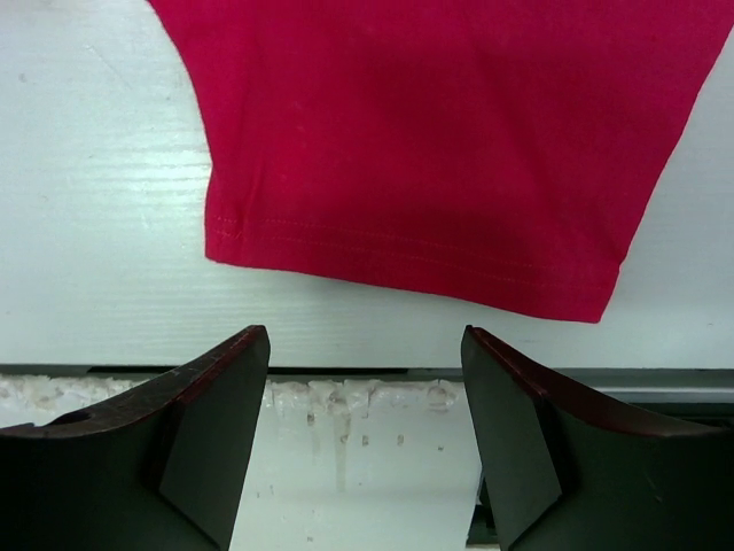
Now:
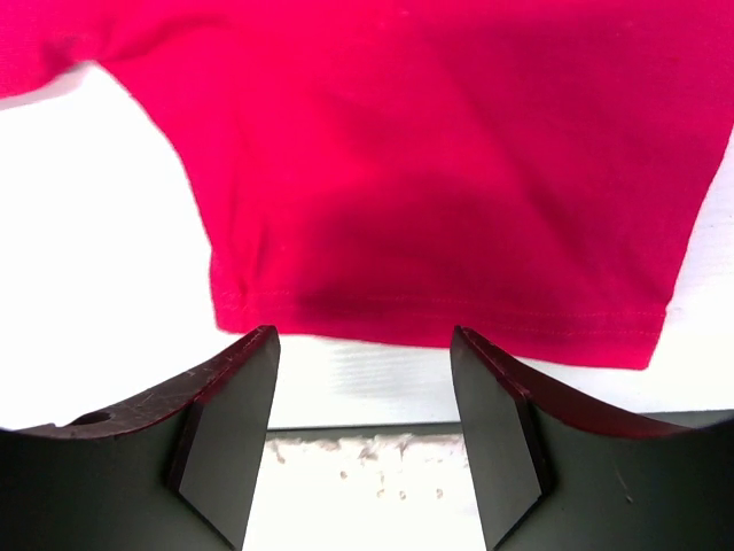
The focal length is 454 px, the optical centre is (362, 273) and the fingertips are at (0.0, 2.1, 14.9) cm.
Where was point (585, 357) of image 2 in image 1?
[551, 310]
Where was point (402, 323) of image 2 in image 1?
[390, 264]
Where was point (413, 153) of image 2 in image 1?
[420, 95]
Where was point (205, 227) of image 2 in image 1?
[209, 148]
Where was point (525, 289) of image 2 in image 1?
[506, 240]
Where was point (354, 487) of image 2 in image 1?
[321, 431]
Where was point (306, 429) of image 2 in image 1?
[279, 372]
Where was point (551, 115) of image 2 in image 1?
[545, 76]
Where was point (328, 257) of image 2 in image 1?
[328, 191]
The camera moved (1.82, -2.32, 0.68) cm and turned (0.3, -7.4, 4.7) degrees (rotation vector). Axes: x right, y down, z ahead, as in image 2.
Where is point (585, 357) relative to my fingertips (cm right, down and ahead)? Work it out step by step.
In image 1: (551, 310)
Lens distortion: small
Corrected for the turn = (551, 310) rotated by (-0.3, 7.4, -4.7) degrees = (627, 296)
Shift in y = 296 − 357 = -61 px
Pixels from centre = 296 − 273 = 23 px
Depth = (focal length × move down − pixels from centre × move ahead) / shift = (454 × (-2.32) − 23 × 0.68) / (-61) = (-1053.28 − 15.64) / (-61) = -1068.92 / (-61) = 17.5 cm
Right of the camera = (x − centre x) × depth / focal length = (585 − 362) × 17.5 / 454 = 8.6 cm
Down from the camera = (y − centre y) × depth / focal length = (357 − 273) × 17.5 / 454 = 3.2 cm
Offset = (right, down, depth) − fingertips = (8.6, 3.2, 17.5) − (0.0, 2.1, 14.9) = (8.6, 1.1, 2.6) cm
Between the fingers? no
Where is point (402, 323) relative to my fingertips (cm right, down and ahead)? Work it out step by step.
In image 1: (390, 264)
Lens distortion: small
Corrected for the turn = (390, 264) rotated by (-0.3, 7.4, -4.7) degrees = (449, 262)
Shift in y = 262 − 323 = -61 px
Pixels from centre = 262 − 273 = -11 px
Depth = (focal length × move down − pixels from centre × move ahead) / shift = (454 × (-2.32) − (-11) × 0.68) / (-61) = (-1053.28 − (-7.48)) / (-61) = -1045.8 / (-61) = 17.1 cm
Right of the camera = (x − centre x) × depth / focal length = (402 − 362) × 17.1 / 454 = 1.5 cm
Down from the camera = (y − centre y) × depth / focal length = (323 − 273) × 17.1 / 454 = 1.9 cm
Offset = (right, down, depth) − fingertips = (1.5, 1.9, 17.1) − (0.0, 2.1, 14.9) = (1.5, -0.2, 2.2) cm
Between the fingers? no
